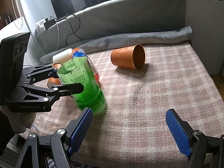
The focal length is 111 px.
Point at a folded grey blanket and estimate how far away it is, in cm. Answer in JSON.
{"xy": [136, 38], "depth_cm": 40.7}
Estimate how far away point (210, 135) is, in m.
0.141
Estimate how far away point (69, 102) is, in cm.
28.3
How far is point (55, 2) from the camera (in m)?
0.699
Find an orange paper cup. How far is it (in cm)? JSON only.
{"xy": [128, 56], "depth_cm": 28.4}
